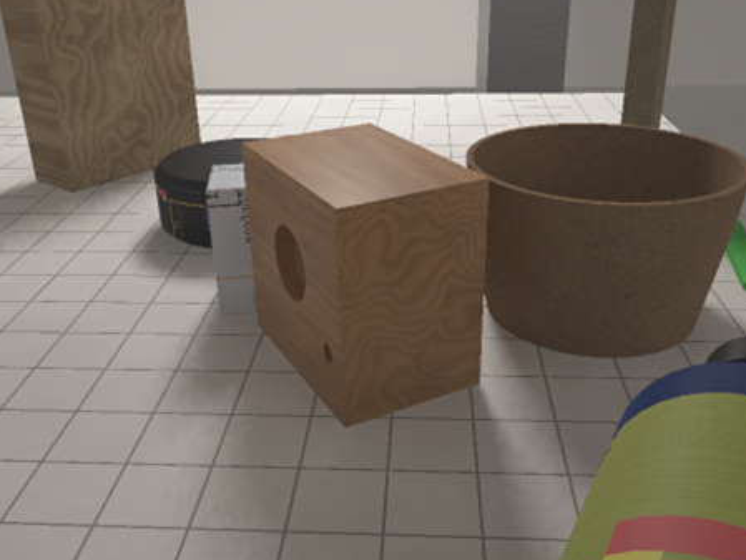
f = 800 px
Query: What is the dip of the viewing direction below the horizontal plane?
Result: 26 deg.
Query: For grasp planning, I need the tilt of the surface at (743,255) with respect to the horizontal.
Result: 1 deg.
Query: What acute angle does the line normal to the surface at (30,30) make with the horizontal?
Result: 0 deg.
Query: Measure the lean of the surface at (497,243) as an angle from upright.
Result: 9 deg.
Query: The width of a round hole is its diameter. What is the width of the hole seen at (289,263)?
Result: 3 centimeters.
